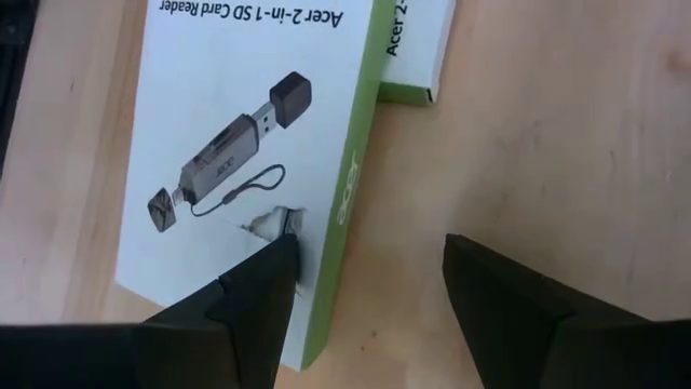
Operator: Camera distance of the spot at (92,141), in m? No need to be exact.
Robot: About 0.17 meters.
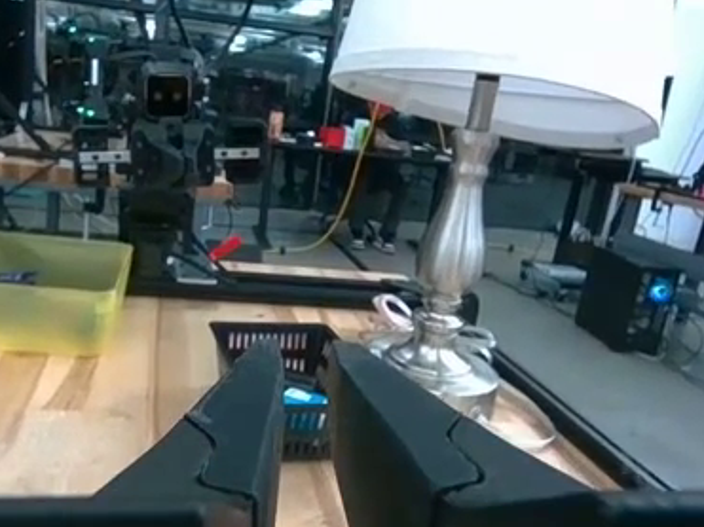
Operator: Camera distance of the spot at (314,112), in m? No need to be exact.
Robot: About 4.39 meters.
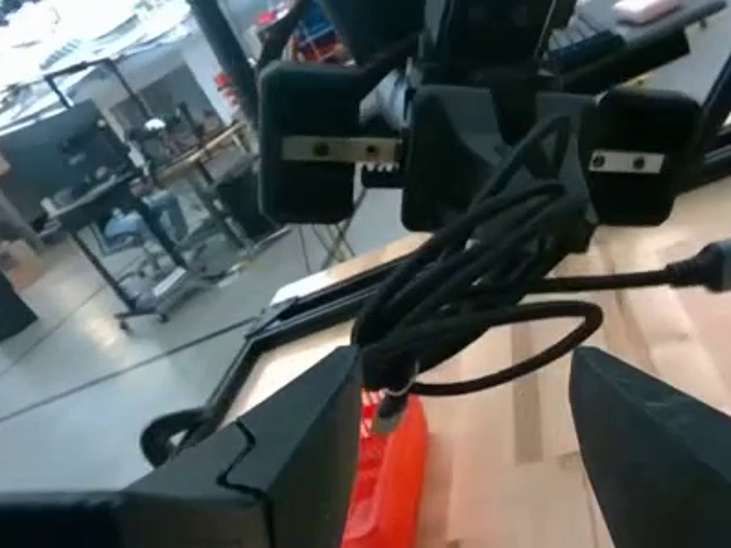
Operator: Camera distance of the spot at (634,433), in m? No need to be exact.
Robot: About 0.08 meters.
